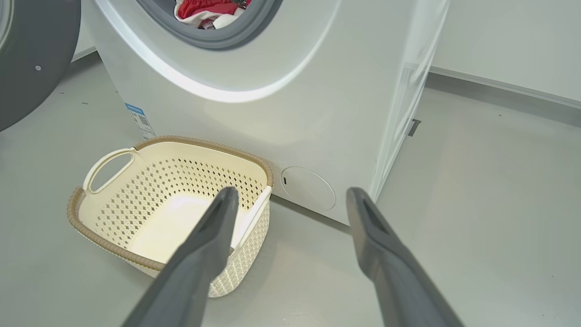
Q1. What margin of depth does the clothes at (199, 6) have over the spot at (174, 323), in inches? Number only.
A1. 16.0

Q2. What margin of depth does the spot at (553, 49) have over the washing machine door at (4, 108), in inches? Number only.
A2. 12.3

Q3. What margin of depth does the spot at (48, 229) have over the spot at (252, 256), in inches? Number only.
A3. 4.4

